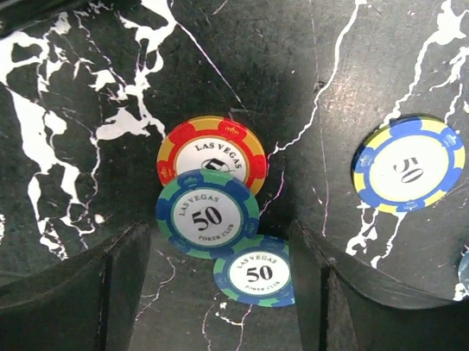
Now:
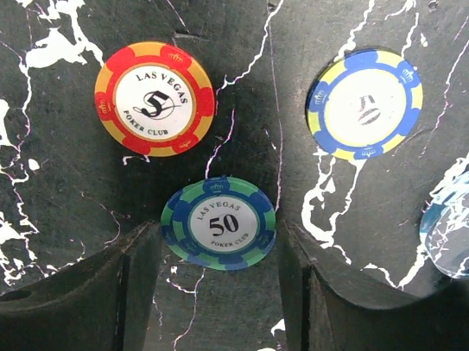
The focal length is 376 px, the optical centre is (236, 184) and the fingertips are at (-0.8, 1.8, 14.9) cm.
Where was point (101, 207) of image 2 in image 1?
[158, 253]
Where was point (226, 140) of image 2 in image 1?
[276, 196]
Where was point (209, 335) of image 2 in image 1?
out of view
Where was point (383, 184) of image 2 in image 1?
[423, 231]
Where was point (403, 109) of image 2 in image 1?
[446, 168]
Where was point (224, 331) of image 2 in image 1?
out of view
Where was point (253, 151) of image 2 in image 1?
[300, 205]
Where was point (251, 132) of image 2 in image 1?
[299, 189]
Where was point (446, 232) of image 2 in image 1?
out of view
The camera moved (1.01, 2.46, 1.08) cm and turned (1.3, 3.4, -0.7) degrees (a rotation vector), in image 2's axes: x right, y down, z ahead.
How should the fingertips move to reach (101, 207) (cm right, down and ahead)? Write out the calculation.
Match in image 1: (158, 253)
Lens distortion: small
Without the rotation = (158, 253) rotated by (-1.3, -3.4, 0.7) degrees = (133, 262)
Shift in y = 262 - 207 = 55 px
Pixels from centre = 262 - 184 = 78 px
Depth = (focal length * move down - pixels from centre * move ahead) / shift = (376 * 2.46 - 78 * 1.08) / 55 = (924.96 - 84.24) / 55 = 840.72 / 55 = 15.3 cm
Right of the camera = (x - centre x) * depth / focal length = (101 - 236) * 15.3 / 376 = -5.5 cm
Down from the camera = (y - centre y) * depth / focal length = (207 - 184) * 15.3 / 376 = 0.9 cm
Offset = (right, down, depth) - fingertips = (-5.5, 0.9, 15.3) - (-0.8, 1.8, 14.9) = (-4.7, -0.9, 0.4) cm
Between the fingers? maybe
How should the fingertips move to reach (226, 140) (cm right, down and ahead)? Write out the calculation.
Match in image 1: (276, 196)
Lens distortion: small
Without the rotation = (276, 196) rotated by (-1.3, -3.4, 0.7) degrees = (253, 205)
Shift in y = 205 - 140 = 65 px
Pixels from centre = 205 - 184 = 21 px
Depth = (focal length * move down - pixels from centre * move ahead) / shift = (376 * 2.46 - 21 * 1.08) / 65 = (924.96 - 22.68) / 65 = 902.28 / 65 = 13.9 cm
Right of the camera = (x - centre x) * depth / focal length = (226 - 236) * 13.9 / 376 = -0.4 cm
Down from the camera = (y - centre y) * depth / focal length = (140 - 184) * 13.9 / 376 = -1.6 cm
Offset = (right, down, depth) - fingertips = (-0.4, -1.6, 13.9) - (-0.8, 1.8, 14.9) = (0.4, -3.4, -1.0) cm
Between the fingers? no
